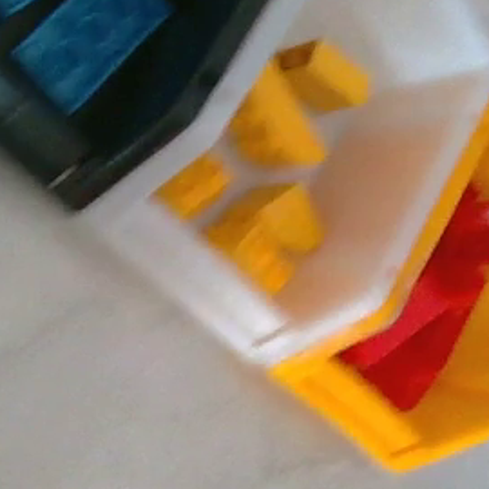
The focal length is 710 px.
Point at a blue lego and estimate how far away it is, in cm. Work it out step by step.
Location: (73, 53)
Edge pixels: (64, 3), (123, 62)
Span in pixels = sqrt((123 - 64)^2 + (62 - 3)^2) = 83 px
Real span: about 3.1 cm
Distance from the camera = focal length * real span / span in pixels = 710 * 3.1 / 83 = 26.5 cm
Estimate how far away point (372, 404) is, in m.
0.365
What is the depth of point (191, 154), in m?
0.260
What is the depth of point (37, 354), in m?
0.313
